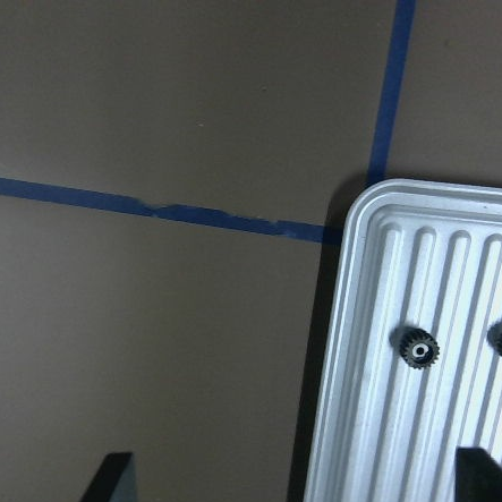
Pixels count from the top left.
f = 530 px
What's the small black bearing gear at (417, 346)'s width, in millimetres? No need to be exact.
23 millimetres
Camera-to-ribbed silvery tray range, in millimetres? No need to be exact.
304 millimetres
